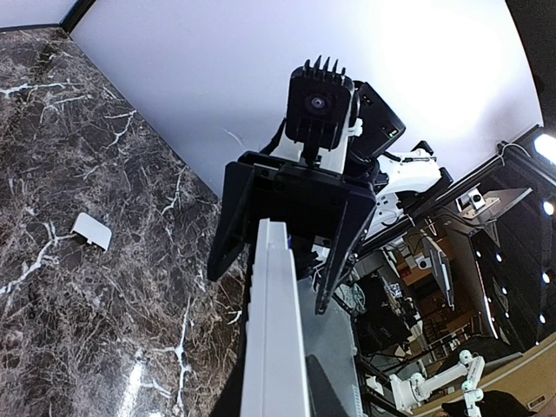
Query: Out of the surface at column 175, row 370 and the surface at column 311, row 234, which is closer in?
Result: surface at column 311, row 234
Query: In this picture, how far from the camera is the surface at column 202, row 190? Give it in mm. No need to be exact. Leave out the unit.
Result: 670
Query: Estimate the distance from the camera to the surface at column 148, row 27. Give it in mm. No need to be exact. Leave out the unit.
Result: 568
